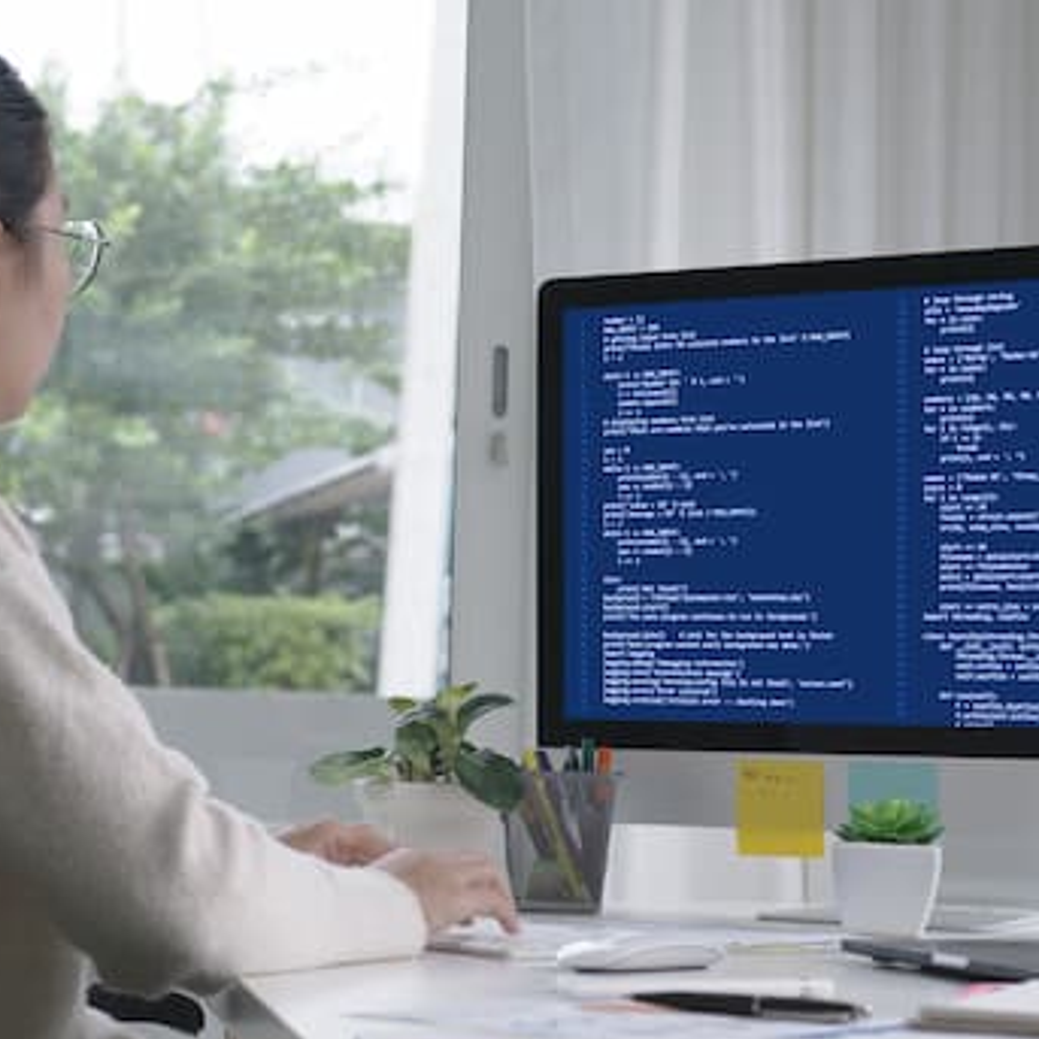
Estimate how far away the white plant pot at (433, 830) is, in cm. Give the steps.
Opposite edges: (358, 800), (505, 836)
Physical span: about 12.4 cm
Span in the image = sqrt((505 - 358)^2 + (836 - 800)^2) = 151 px
Focal length: about 2420 px
Depth = focal length * physical span / span in the image = 2420 * 12.4 / 151 = 198.7 cm
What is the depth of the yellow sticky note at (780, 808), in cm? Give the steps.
Opposite edges: (780, 758), (780, 858)
Physical span: about 8.1 cm
Span in the image = 858 - 758 = 100 px
Depth = focal length * physical span / span in the image = 2420 * 8.1 / 100 = 196.0 cm
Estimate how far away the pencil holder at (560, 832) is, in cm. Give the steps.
Opposite edges: (566, 769), (566, 913)
Physical span: about 11.7 cm
Span in the image = 913 - 769 = 144 px
Depth = focal length * physical span / span in the image = 2420 * 11.7 / 144 = 196.6 cm
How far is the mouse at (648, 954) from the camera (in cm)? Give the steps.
Opposite edges: (555, 956), (722, 953)
Physical span: about 10.1 cm
Span in the image = sqrt((722 - 555)^2 + (956 - 953)^2) = 167 px
Depth = focal length * physical span / span in the image = 2420 * 10.1 / 167 = 146.4 cm
